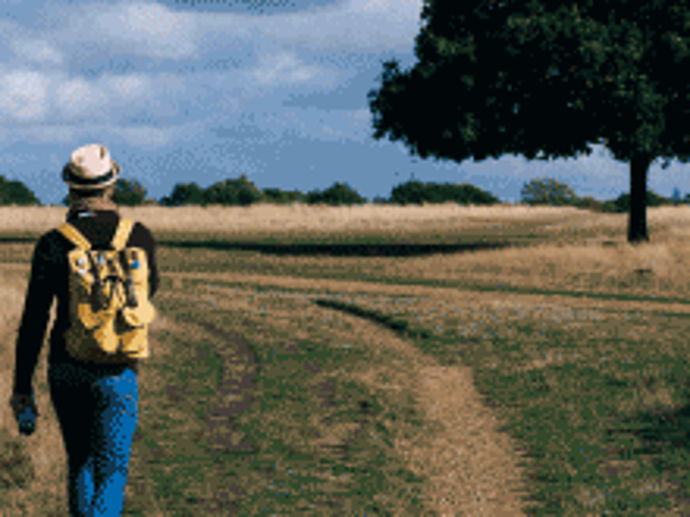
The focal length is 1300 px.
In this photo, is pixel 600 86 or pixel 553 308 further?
pixel 600 86

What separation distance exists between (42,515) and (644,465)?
15.7 ft

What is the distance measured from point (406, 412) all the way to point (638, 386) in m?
2.88

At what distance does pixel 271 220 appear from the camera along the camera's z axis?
69310 millimetres

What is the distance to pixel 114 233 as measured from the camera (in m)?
6.33

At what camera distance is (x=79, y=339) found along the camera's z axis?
6.34m

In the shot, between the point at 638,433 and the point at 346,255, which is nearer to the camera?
the point at 638,433

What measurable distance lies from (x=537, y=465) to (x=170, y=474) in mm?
2800

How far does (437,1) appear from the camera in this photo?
1494 inches

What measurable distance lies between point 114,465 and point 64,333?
2.46 feet

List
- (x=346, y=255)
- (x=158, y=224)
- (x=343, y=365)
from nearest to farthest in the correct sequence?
(x=343, y=365) < (x=346, y=255) < (x=158, y=224)

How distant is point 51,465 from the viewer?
31.2 ft

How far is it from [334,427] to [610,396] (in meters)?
3.36

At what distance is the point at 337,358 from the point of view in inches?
629

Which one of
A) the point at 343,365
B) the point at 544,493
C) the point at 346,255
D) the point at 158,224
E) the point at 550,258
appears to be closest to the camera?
the point at 544,493

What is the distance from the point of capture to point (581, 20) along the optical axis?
34.4 metres

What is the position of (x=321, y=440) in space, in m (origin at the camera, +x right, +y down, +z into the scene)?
(-0.22, 1.52, 11.04)

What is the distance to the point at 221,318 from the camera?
2030 cm

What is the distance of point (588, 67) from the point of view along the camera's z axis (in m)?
34.2

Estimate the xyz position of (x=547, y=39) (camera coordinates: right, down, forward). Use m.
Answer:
(4.98, -5.54, 33.91)

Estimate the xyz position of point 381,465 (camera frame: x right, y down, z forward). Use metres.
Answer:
(0.25, 1.57, 10.10)

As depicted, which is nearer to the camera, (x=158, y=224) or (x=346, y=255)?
(x=346, y=255)

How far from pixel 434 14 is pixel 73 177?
3248 cm
